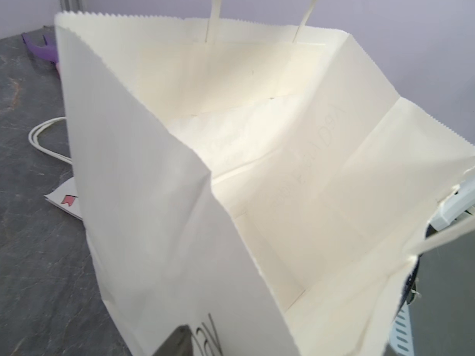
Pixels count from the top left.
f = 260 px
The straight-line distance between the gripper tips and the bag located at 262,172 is 0.229 meters.
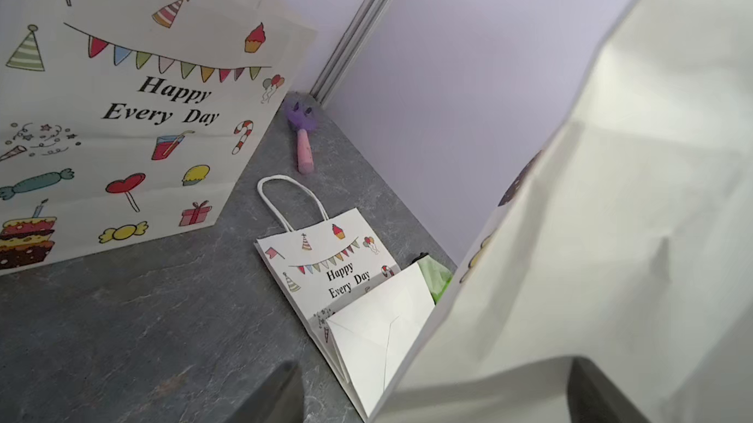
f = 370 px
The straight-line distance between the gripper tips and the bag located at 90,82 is 0.294 meters.
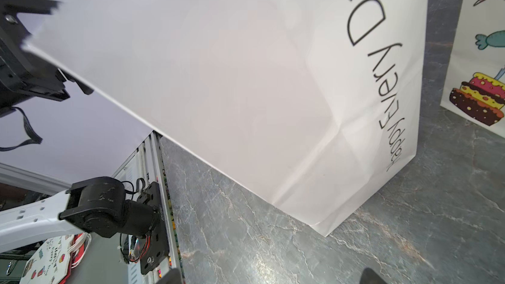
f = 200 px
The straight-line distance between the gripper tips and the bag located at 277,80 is 0.087 meters.
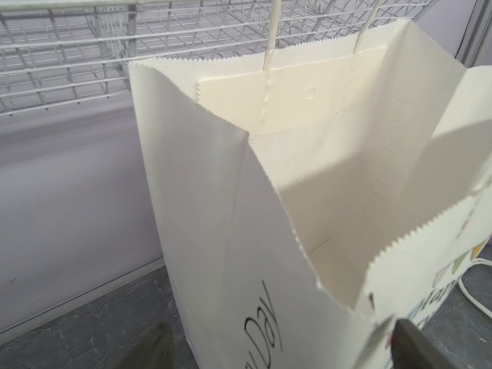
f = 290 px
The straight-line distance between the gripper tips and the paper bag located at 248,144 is 0.059 meters.
